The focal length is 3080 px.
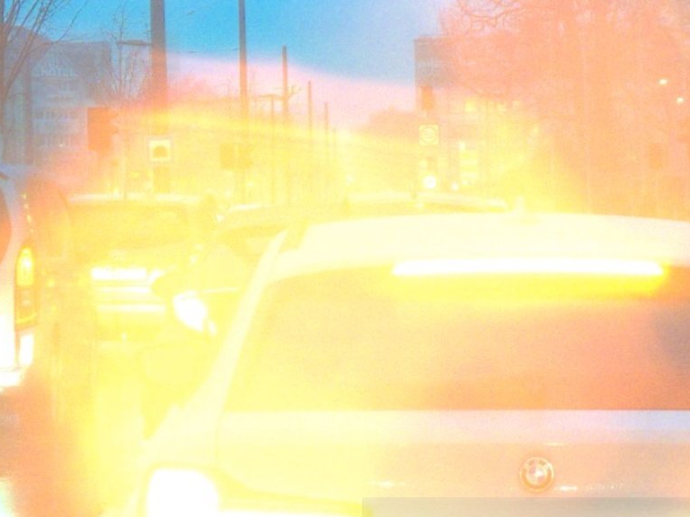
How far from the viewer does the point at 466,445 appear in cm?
616

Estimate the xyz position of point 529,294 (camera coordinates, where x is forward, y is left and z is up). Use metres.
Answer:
(6.22, -0.37, -0.07)

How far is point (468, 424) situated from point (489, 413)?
0.15 feet

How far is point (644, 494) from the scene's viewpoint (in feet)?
20.1

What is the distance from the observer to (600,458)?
6101mm

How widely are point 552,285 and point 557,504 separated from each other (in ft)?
1.56

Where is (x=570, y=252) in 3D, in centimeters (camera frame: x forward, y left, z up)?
(638, -47, 1)

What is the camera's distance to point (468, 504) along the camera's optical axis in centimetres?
613

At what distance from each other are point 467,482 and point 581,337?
0.37 meters

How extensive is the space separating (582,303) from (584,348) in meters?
0.10

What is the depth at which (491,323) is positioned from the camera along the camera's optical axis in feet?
20.3

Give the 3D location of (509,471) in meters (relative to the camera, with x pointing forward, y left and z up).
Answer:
(6.13, -0.33, -0.42)

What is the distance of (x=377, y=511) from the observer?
20.1 feet

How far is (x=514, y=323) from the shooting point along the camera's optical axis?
6172 millimetres

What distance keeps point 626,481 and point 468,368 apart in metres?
0.39

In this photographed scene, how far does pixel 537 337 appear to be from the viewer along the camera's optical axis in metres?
6.17

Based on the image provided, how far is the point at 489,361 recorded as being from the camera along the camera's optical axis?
616 centimetres

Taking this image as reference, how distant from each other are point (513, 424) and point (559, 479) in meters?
0.15
